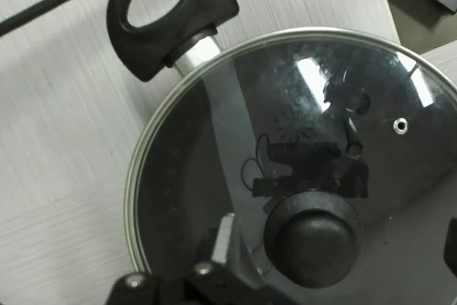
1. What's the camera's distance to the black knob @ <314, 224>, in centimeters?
21.0 cm.
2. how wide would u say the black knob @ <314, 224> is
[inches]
2.2 in.
